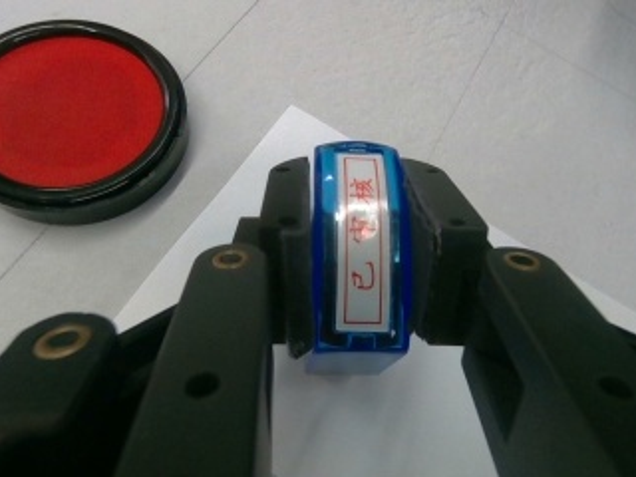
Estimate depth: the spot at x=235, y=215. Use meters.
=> 0.141 m.
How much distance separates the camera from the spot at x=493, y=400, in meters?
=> 0.076 m.
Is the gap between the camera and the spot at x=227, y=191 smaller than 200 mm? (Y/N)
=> Y.
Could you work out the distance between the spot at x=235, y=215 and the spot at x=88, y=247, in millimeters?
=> 45 mm.
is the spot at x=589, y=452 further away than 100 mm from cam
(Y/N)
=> N.
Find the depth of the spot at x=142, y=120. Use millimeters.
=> 135 mm.
